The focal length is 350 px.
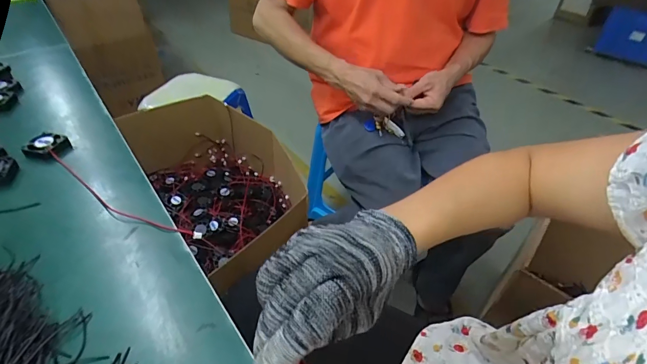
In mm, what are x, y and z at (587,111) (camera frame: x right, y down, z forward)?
(1406, -377, 1888)

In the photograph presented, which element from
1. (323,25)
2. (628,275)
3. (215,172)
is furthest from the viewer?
(215,172)

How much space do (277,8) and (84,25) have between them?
1.320 m

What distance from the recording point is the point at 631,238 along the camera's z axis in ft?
0.747

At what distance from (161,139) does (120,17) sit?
107.8 centimetres

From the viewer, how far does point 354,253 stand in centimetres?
20.1

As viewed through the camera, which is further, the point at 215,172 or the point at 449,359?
the point at 215,172

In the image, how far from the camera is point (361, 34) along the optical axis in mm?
747

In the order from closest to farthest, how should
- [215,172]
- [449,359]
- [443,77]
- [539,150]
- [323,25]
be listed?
[539,150] → [449,359] → [443,77] → [323,25] → [215,172]

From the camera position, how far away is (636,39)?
198.9cm

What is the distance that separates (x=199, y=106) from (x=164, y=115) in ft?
0.313

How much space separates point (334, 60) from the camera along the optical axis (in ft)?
2.322

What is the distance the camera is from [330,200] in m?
1.464

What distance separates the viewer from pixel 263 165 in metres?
0.907

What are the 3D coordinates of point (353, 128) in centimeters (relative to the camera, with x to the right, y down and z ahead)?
(6.8, -12.0, 79.4)

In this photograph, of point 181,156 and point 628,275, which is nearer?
point 628,275

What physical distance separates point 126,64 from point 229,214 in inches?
55.71

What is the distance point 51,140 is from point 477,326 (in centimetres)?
59.8

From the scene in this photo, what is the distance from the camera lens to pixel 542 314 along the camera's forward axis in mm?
278

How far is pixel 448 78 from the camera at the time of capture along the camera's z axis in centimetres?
71.5

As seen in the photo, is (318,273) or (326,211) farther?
(326,211)

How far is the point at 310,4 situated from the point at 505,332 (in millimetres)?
713

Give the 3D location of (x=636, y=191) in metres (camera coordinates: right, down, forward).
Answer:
(0.186, 0.006, 0.211)
